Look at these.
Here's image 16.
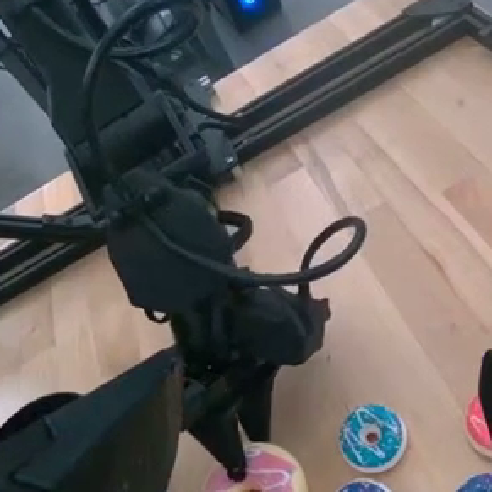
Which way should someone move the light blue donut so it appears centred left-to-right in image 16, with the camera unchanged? left
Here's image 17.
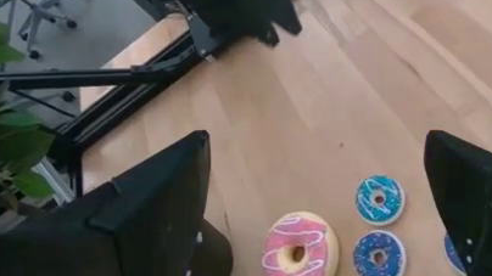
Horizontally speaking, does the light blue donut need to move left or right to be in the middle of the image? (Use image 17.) left
